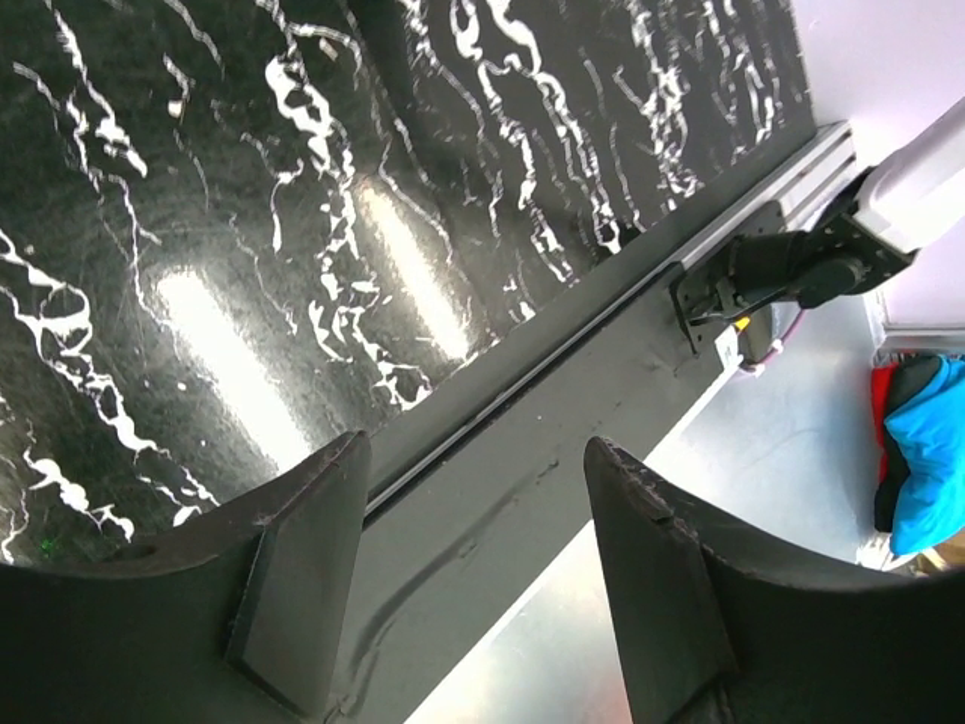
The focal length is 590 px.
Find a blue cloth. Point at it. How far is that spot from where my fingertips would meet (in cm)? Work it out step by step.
Where the fingertips would meet: pixel (477, 444), depth: about 14.9 cm
Blue cloth: pixel (926, 426), depth: about 72.5 cm
Ahead = object depth - fingertip depth = 72.5 - 14.9 = 57.6 cm
Right of the fingertips: about 55.3 cm
Down from the fingertips: about 5.4 cm
Straight-line distance = sqrt(ahead^2 + right^2 + down^2) = sqrt(57.6^2 + 55.3^2 + 5.4^2) = 80.0 cm
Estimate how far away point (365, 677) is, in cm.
34.7
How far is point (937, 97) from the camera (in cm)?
63.8
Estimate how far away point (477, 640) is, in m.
0.40
